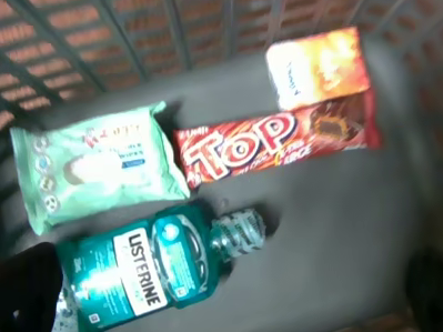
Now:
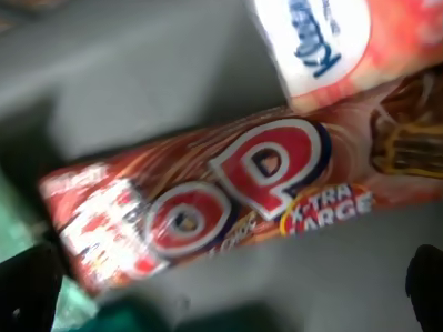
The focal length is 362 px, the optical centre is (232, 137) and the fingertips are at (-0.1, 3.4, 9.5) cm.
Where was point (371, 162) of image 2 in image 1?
[310, 130]
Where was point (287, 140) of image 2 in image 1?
[282, 119]
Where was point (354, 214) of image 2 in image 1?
[304, 155]
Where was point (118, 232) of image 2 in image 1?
[209, 154]
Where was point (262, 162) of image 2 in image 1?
[273, 126]
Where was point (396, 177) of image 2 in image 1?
[319, 137]
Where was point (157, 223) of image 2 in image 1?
[228, 149]
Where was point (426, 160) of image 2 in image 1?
[329, 130]
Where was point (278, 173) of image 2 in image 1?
[278, 130]
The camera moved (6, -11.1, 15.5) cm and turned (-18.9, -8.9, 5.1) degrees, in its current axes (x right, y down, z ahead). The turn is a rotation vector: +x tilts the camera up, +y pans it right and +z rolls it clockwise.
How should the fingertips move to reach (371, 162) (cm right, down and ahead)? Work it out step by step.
Match in image 1: (310, 130)
Lens distortion: small
Without the rotation = (310, 130) rotated by (18.9, 8.9, -5.1) degrees = (373, -9)
Disparity in y = -9 - 162 = -171 px
Pixels from centre = -9 - 137 = -146 px
Depth = (focal length * move down - pixels from centre * move ahead) / disparity = (362 * (-11.1) - (-146) * 15.5) / (-171) = (-4018.2 - (-2263)) / (-171) = -1755.2 / (-171) = 10.3 cm
Right of the camera = (x - centre x) * depth / focal length = (371 - 232) * 10.3 / 362 = 4.0 cm
Down from the camera = (y - centre y) * depth / focal length = (162 - 137) * 10.3 / 362 = 0.7 cm
Offset = (right, down, depth) - fingertips = (4.0, 0.7, 10.3) - (-0.1, 3.4, 9.5) = (4.1, -2.7, 0.8) cm
Between the fingers? no
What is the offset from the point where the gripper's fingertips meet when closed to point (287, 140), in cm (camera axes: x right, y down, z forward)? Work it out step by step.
Match in image 1: (282, 119)
Lens distortion: small
Without the rotation = (282, 119) rotated by (18.9, 8.9, -5.1) degrees = (340, -18)
Disparity in y = -18 - 140 = -158 px
Pixels from centre = -18 - 137 = -155 px
Depth = (focal length * move down - pixels from centre * move ahead) / disparity = (362 * (-11.1) - (-155) * 15.5) / (-158) = (-4018.2 - (-2402.5)) / (-158) = -1615.7 / (-158) = 10.2 cm
Right of the camera = (x - centre x) * depth / focal length = (287 - 232) * 10.2 / 362 = 1.5 cm
Down from the camera = (y - centre y) * depth / focal length = (140 - 137) * 10.2 / 362 = 0.1 cm
Offset = (right, down, depth) - fingertips = (1.5, 0.1, 10.2) - (-0.1, 3.4, 9.5) = (1.6, -3.3, 0.7) cm
Between the fingers? no
